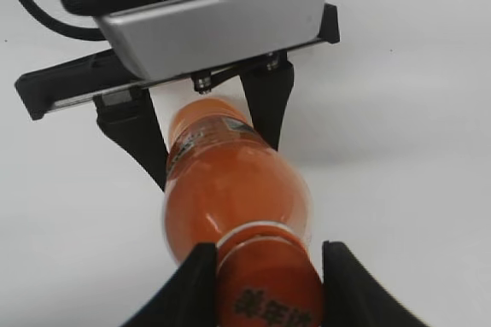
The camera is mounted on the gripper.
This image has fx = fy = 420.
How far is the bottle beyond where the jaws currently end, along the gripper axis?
2.0 cm
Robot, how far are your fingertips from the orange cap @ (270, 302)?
2.1 cm
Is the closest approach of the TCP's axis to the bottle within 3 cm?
yep
